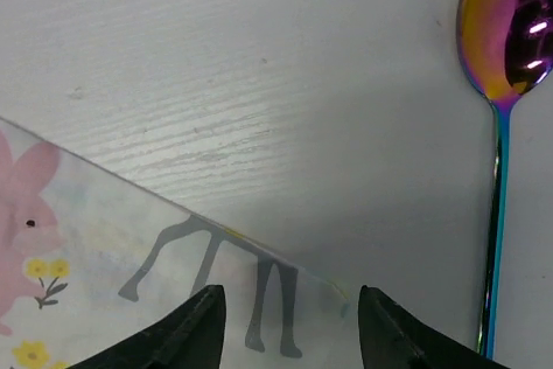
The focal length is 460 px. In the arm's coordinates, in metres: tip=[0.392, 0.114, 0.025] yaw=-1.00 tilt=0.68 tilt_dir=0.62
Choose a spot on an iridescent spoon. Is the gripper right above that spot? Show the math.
Iridescent spoon: at (523, 0)
Where the gripper would land: (293, 280)
Offset right in the picture ≈ 0.067 m
Offset up in the picture ≈ 0.086 m
Picture right, in the arm's axes = (cos(yaw), sin(yaw)) = (cos(-1.00), sin(-1.00)) = (0.540, -0.841)
Picture up, in the arm's axes = (-sin(yaw), cos(yaw)) = (0.841, 0.540)
Move = offset right × picture right + offset up × picture up = 0.067 × (0.540, -0.841) + 0.086 × (0.841, 0.540) = (0.109, -0.010) m
New position = tip + move = (0.392, 0.114) + (0.109, -0.010) = (0.501, 0.104) m
Distance to move = √(0.109² + (-0.010)²) = 0.109 m
Lined up (within 0.02 m)? 0.109 ≥ 0.02, so no
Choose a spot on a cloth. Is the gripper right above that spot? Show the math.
Cloth: at (51, 259)
Where the gripper would land: (293, 280)
Offset right in the picture ≈ -0.089 m
Offset up in the picture ≈ 0.007 m
Picture right, in the arm's axes = (cos(yaw), sin(yaw)) = (cos(-1.00), sin(-1.00)) = (0.540, -0.841)
Picture up, in the arm's axes = (-sin(yaw), cos(yaw)) = (0.841, 0.540)
Move = offset right × picture right + offset up × picture up = -0.089 × (0.540, -0.841) + 0.007 × (0.841, 0.540) = (-0.042, 0.079) m
New position = tip + move = (0.392, 0.114) + (-0.042, 0.079) = (0.350, 0.193) m
Distance to move = √((-0.042)² + 0.079²) = 0.089 m
Lined up (within 0.02 m)? 0.089 ≥ 0.02, so no
